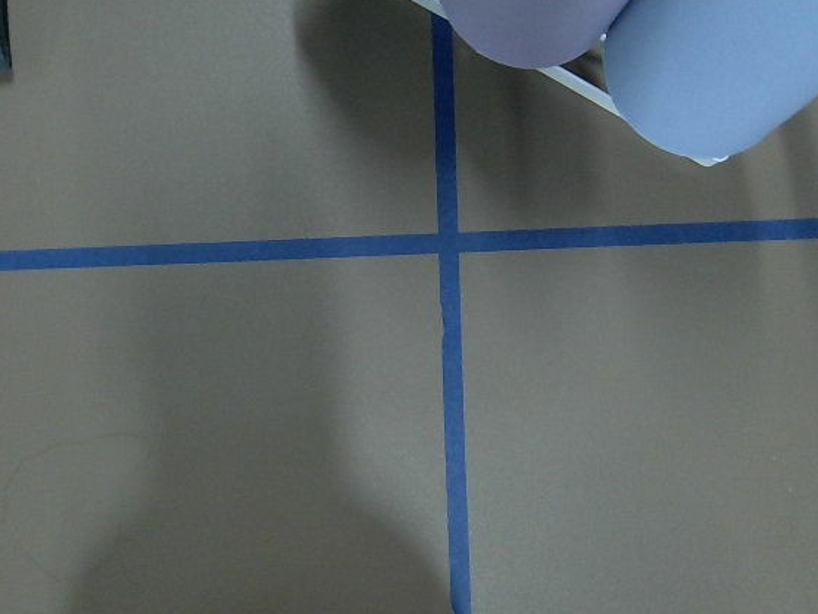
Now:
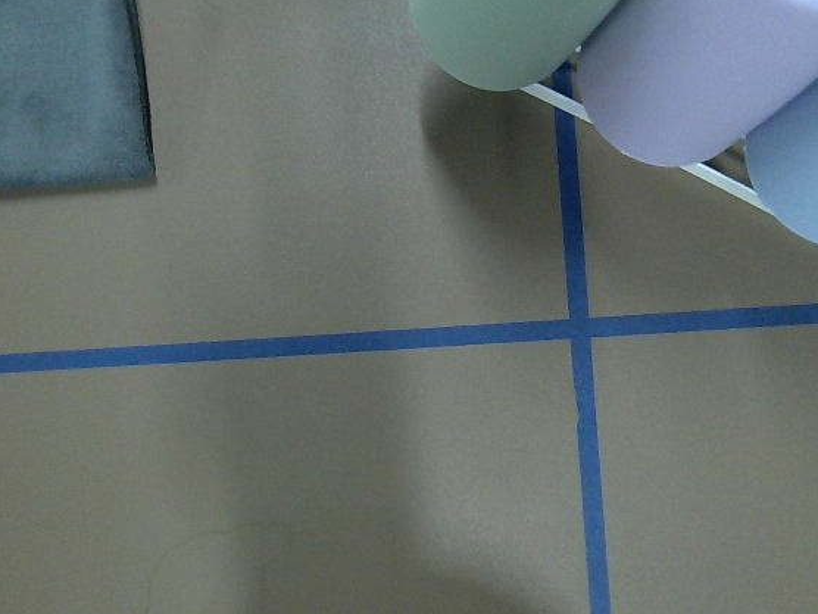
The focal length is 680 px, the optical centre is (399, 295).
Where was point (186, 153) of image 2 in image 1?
[44, 48]
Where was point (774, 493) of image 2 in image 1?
[632, 411]
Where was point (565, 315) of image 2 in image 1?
[435, 230]
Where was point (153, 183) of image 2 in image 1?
[10, 78]
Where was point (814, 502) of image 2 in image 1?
[670, 421]
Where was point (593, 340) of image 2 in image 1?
[462, 255]
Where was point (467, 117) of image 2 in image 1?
[341, 20]
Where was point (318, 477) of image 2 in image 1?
[180, 389]
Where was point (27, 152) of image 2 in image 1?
out of view
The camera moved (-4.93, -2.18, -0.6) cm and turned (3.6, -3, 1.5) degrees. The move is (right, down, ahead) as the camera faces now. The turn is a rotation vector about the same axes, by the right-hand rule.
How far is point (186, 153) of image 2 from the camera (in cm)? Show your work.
Same point in image 1: (44, 48)
Lens distortion: small
With the camera's turn undone = (44, 48) rotated by (-3.6, 3, -1.5) degrees = (89, 109)
Shift in x = 89 − 186 = -97 px
Pixels from centre = 89 − 399 = -310 px
Depth = (focal length × move right − pixels from centre × move ahead) ÷ shift = (680 × (-4.93) − (-310) × (-0.6)) ÷ (-97) = (-3352.4 − 186) ÷ (-97) = -3538.4 ÷ (-97) = 36.5 cm
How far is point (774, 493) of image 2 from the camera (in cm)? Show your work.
Same point in image 1: (632, 411)
Lens distortion: small
With the camera's turn undone = (632, 411) rotated by (-3.6, 3, -1.5) degrees = (679, 451)
Shift in x = 679 − 774 = -95 px
Pixels from centre = 679 − 399 = 280 px
Depth = (focal length × move right − pixels from centre × move ahead) ÷ shift = (680 × (-4.93) − 280 × (-0.6)) ÷ (-95) = (-3352.4 − (-168)) ÷ (-95) = -3184.4 ÷ (-95) = 33.5 cm
